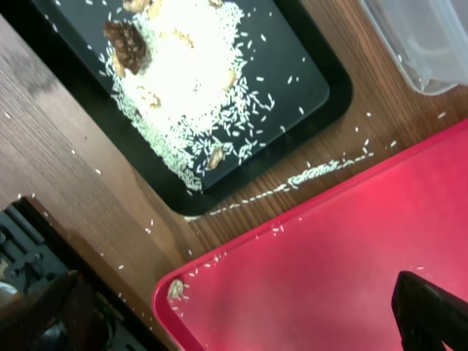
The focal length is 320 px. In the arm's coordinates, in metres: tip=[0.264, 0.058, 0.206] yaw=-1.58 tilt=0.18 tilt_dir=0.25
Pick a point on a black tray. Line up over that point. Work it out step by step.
Black tray: at (323, 94)
Going straight down, the gripper lands at: (251, 148)
Offset right in the picture: about 0.063 m
Offset up in the picture: about 0.052 m
Picture right, in the arm's axes = (cos(yaw), sin(yaw)) = (cos(-1.58), sin(-1.58)) = (-0.009, -1.000)
Picture up, in the arm's axes = (-sin(yaw), cos(yaw)) = (1.000, -0.009)
Move = offset right * picture right + offset up * picture up = 0.063 * (-0.009, -1.000) + 0.052 * (1.000, -0.009) = (0.051, -0.063) m
New position = tip + move = (0.264, 0.058) + (0.051, -0.063) = (0.315, -0.005) m
Length of the move = sqrt(0.051^2 + (-0.063)^2) = 0.081 m
Lined up before moving (within 0.02 m)? 0.081 >= 0.02, so no
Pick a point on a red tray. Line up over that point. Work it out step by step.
Red tray: at (442, 214)
Going straight down, the gripper lands at: (251, 148)
Offset right in the picture: about 0.191 m
Offset up in the picture: about -0.064 m
Picture right, in the arm's axes = (cos(yaw), sin(yaw)) = (cos(-1.58), sin(-1.58)) = (-0.009, -1.000)
Picture up, in the arm's axes = (-sin(yaw), cos(yaw)) = (1.000, -0.009)
Move = offset right * picture right + offset up * picture up = 0.191 * (-0.009, -1.000) + (-0.064) * (1.000, -0.009) = (-0.066, -0.190) m
New position = tip + move = (0.264, 0.058) + (-0.066, -0.190) = (0.198, -0.132) m
Length of the move = sqrt((-0.066)^2 + (-0.190)^2) = 0.201 m
Lined up before moving (within 0.02 m)? 0.201 >= 0.02, so no
